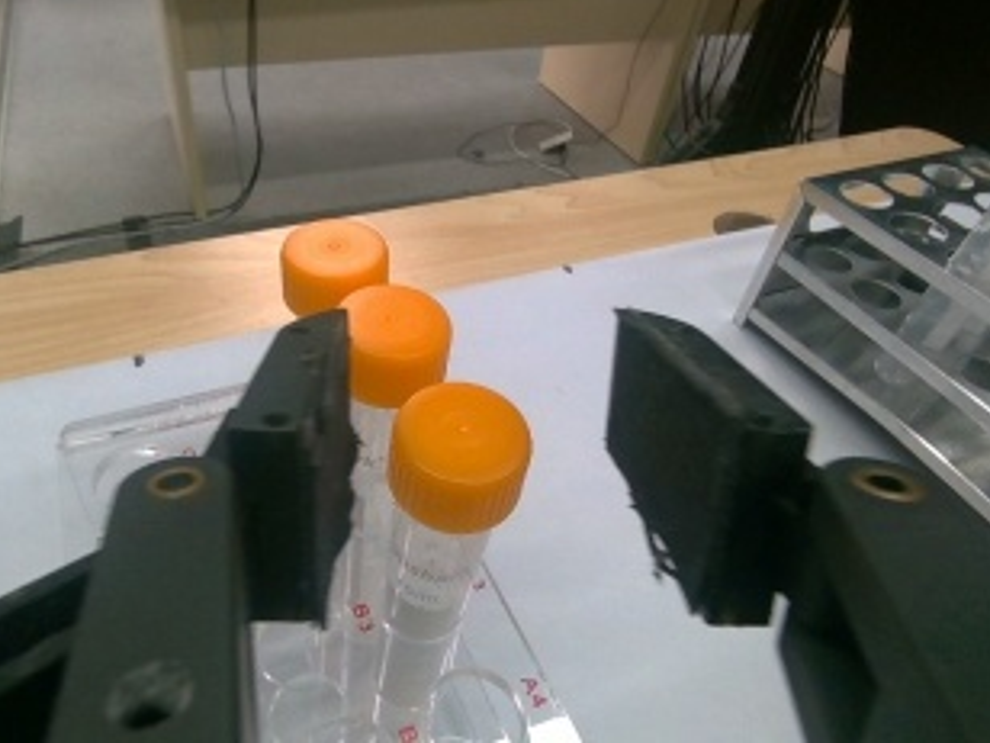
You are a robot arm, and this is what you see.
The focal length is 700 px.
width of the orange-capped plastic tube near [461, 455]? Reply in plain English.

The orange-capped plastic tube near [461, 455] is approximately 20 millimetres in width.

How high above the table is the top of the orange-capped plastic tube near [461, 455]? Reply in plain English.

Measured up from the table, the highest point of the orange-capped plastic tube near [461, 455] is at 122 millimetres.

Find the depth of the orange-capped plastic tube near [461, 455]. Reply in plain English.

The distance from the camera to the orange-capped plastic tube near [461, 455] comes out to 98 millimetres.

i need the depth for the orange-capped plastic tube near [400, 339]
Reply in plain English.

In camera coordinates, the orange-capped plastic tube near [400, 339] has a depth of 115 millimetres.

